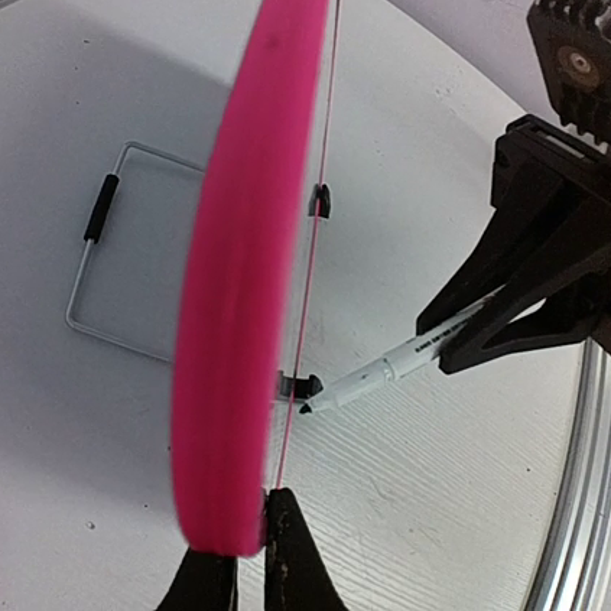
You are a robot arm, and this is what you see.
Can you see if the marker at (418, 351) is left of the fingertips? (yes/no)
No.
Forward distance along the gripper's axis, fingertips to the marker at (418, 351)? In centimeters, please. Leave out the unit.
6.3
